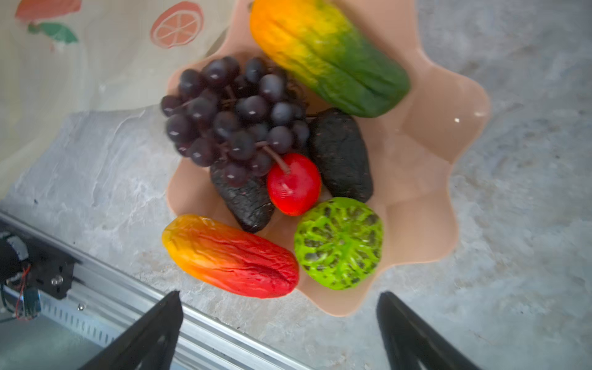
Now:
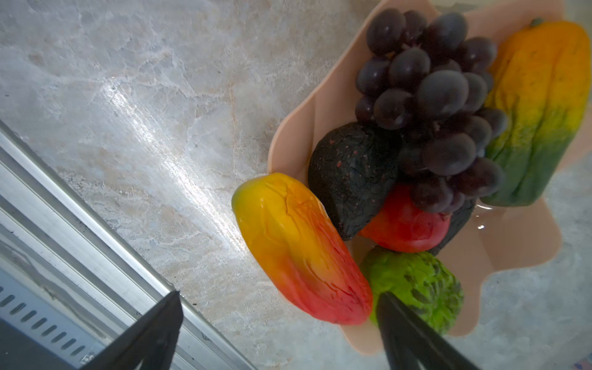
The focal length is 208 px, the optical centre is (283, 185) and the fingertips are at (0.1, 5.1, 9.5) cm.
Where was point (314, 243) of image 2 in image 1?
[190, 248]
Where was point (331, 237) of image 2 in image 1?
[215, 236]
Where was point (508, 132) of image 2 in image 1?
[304, 70]
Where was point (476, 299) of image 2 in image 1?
[447, 199]
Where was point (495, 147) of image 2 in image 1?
[312, 85]
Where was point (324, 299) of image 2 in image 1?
[237, 280]
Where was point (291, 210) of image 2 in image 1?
[174, 236]
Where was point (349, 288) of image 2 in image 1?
[247, 264]
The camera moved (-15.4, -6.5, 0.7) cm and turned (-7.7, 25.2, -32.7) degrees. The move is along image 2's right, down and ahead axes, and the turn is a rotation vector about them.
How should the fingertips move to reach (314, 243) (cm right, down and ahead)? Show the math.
Match in image 1: (190, 248)
Lens distortion: small
With the camera's turn undone = (190, 248) rotated by (7.7, -25.2, 32.7) degrees = (27, 123)
Parallax in x = 27 − 314 = -287 px
Pixels from centre = 27 − 283 = -256 px
Depth = (focal length × move right − pixels from centre × move ahead) / parallax = (208 × (-15.4) − (-256) × 0.7) / (-287) = (-3203.2 − (-179.2)) / (-287) = -3024 / (-287) = 10.5 cm
Right of the camera ≈ 1.6 cm
Down from the camera ≈ 2.7 cm
Offset = (right, down, depth) − fingertips = (1.6, 2.7, 10.5) − (0.1, 5.1, 9.5) = (1.5, -2.4, 1.0) cm
Is that point where the fingertips would close? no
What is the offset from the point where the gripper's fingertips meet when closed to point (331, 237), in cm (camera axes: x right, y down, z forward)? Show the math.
Match in image 1: (215, 236)
Lens distortion: small
With the camera's turn undone = (215, 236) rotated by (7.7, -25.2, 32.7) degrees = (78, 130)
Parallax in x = 78 − 331 = -253 px
Pixels from centre = 78 − 283 = -205 px
Depth = (focal length × move right − pixels from centre × move ahead) / parallax = (208 × (-15.4) − (-205) × 0.7) / (-253) = (-3203.2 − (-143.5)) / (-253) = -3059.7 / (-253) = 12.1 cm
Right of the camera = (x − centre x) × depth / focal length = (331 − 283) × 12.1 / 208 = 2.8 cm
Down from the camera = (y − centre y) × depth / focal length = (237 − 185) × 12.1 / 208 = 3.0 cm
Offset = (right, down, depth) − fingertips = (2.8, 3.0, 12.1) − (0.1, 5.1, 9.5) = (2.7, -2.1, 2.6) cm
Is that point where the fingertips would close? no
